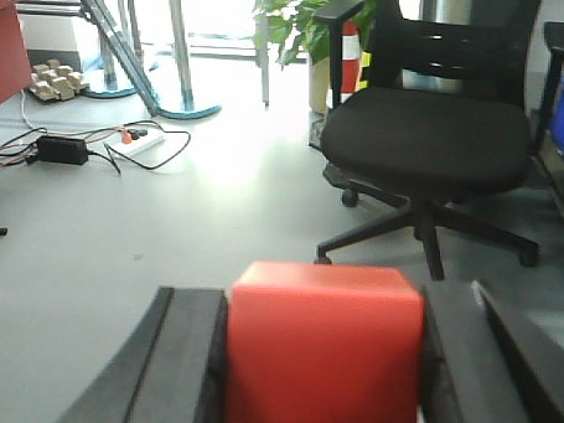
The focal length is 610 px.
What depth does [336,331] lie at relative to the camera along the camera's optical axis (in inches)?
3.73

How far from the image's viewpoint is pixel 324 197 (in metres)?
1.978

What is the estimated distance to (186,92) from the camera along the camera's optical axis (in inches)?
97.28

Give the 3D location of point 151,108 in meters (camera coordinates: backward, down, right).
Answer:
(-2.547, -0.429, -0.538)

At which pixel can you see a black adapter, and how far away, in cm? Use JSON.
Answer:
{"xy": [63, 149], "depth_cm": 219.1}

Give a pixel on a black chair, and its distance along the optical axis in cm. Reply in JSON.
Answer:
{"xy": [441, 128], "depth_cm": 143.3}

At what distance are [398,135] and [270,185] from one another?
664 mm

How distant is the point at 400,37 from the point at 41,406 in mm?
1354

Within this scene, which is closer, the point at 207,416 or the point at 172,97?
the point at 207,416

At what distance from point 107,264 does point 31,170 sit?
2.191 feet

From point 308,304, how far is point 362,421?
20 mm

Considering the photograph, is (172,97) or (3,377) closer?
(3,377)

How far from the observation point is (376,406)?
9.8cm

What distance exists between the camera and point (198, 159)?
86.56 inches

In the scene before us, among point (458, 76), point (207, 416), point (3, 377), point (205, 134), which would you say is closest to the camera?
point (207, 416)

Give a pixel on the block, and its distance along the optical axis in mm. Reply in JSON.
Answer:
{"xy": [322, 376], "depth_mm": 96}

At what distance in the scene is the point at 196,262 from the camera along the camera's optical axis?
1703mm

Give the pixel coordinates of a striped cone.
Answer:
(348, 53)

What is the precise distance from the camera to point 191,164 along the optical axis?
2.147 metres

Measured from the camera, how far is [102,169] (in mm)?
2112

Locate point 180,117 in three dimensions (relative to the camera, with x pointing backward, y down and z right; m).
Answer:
(-2.485, -0.384, -0.411)
